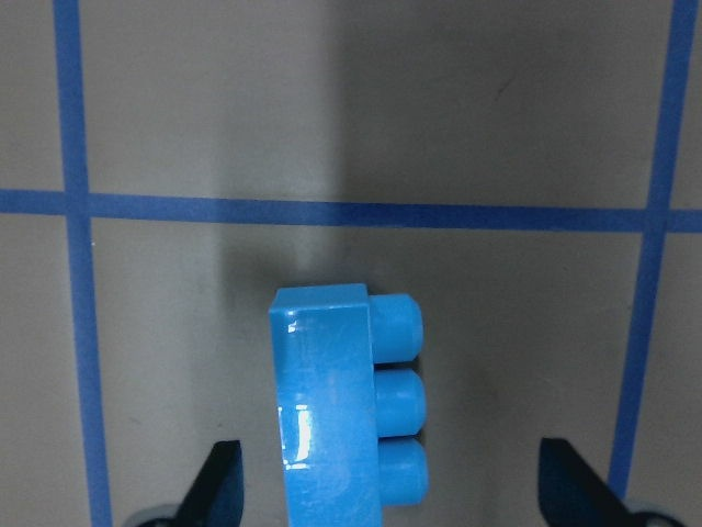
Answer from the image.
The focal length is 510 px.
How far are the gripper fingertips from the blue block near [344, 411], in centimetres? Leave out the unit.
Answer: 3.6
